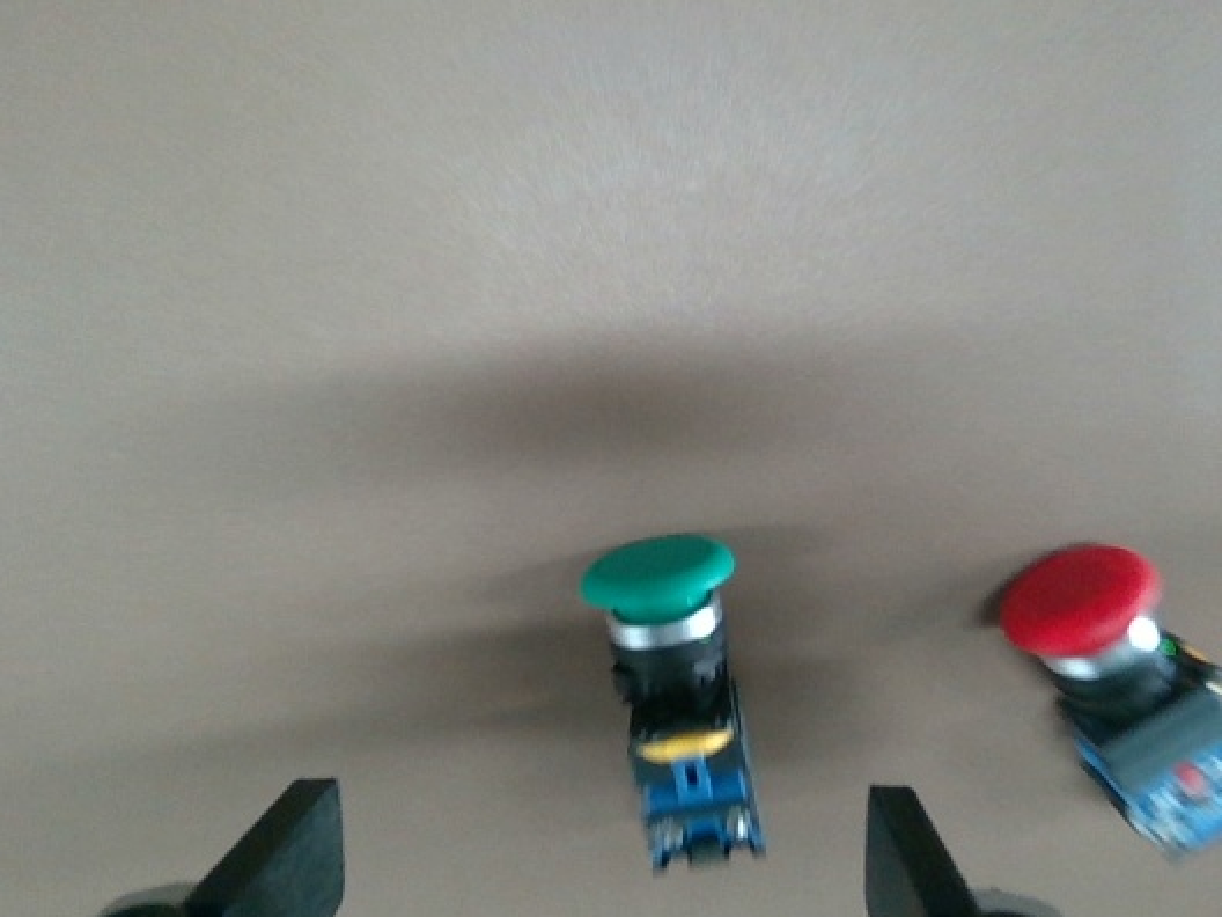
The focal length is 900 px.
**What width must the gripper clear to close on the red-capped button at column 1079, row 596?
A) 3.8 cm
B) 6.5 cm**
A

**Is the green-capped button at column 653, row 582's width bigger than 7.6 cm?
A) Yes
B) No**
B

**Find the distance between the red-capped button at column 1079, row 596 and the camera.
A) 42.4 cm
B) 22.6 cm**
B

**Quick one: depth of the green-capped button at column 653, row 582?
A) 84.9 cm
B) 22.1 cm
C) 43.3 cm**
B

